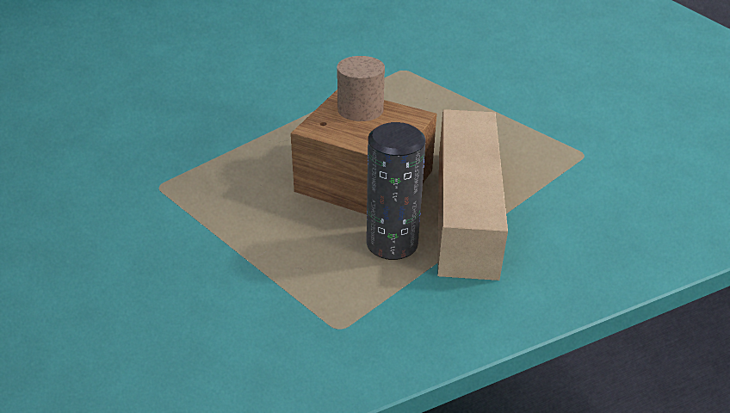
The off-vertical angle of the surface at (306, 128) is 90 deg.
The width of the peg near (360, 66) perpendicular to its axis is 5 centimeters.
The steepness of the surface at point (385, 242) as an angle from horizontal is 90 deg.
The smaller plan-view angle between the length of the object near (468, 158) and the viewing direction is 4 deg.
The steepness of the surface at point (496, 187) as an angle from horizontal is 0 deg.
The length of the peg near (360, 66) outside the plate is 5 centimeters.
